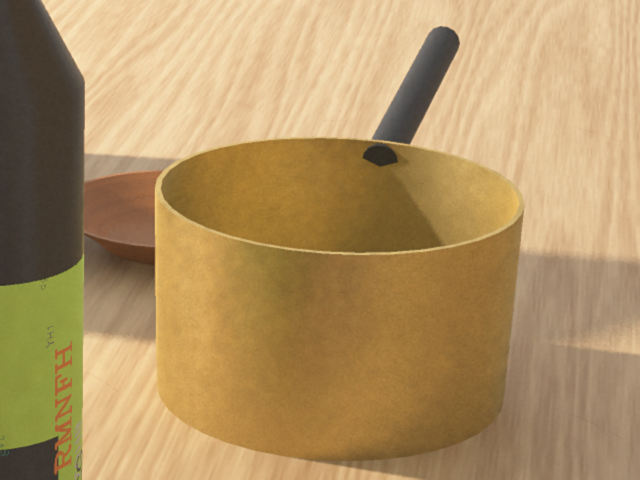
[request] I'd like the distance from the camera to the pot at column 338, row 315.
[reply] The camera is 111.3cm from the pot at column 338, row 315.
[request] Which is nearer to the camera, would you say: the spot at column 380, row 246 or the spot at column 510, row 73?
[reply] The spot at column 380, row 246 is the nearer one.
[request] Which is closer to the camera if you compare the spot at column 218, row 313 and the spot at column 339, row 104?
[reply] The spot at column 218, row 313, I think.
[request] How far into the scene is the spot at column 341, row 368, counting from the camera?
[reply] Looks like 112.4cm.
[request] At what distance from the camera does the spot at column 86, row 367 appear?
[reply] About 124.4cm.
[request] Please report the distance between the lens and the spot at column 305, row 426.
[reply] Somewhere near 113.7cm.
